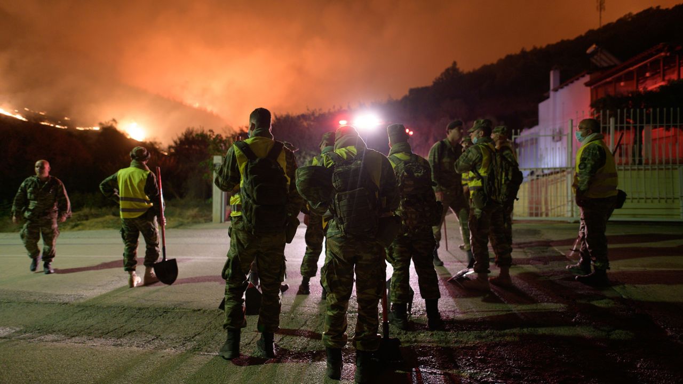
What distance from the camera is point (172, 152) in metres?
26.7

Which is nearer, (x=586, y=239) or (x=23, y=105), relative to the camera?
(x=586, y=239)

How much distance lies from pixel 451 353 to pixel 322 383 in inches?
44.9

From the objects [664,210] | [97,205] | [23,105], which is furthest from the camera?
[23,105]

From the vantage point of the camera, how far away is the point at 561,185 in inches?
444

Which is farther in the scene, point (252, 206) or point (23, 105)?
point (23, 105)

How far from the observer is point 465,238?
6691 mm

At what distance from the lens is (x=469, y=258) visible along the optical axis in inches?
255

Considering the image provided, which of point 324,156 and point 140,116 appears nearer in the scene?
point 324,156

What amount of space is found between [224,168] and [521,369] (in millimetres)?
2871

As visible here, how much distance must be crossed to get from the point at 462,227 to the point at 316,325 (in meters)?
3.55

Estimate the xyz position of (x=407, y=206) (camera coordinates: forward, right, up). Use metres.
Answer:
(3.98, 0.64, -0.14)

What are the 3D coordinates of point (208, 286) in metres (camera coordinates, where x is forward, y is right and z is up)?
(5.64, -1.82, -1.30)

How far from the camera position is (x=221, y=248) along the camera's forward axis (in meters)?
8.73

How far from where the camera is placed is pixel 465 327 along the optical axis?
395 centimetres

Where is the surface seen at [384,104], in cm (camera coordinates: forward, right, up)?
(5366, 559, 1143)

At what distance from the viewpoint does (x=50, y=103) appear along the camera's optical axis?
1271 inches

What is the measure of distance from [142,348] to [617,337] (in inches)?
164

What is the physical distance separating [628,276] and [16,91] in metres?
34.4

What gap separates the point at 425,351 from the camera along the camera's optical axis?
11.3 ft

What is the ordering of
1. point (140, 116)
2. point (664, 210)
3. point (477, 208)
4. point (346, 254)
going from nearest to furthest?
1. point (346, 254)
2. point (477, 208)
3. point (664, 210)
4. point (140, 116)

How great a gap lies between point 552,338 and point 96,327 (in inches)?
172

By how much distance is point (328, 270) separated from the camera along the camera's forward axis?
3096 millimetres
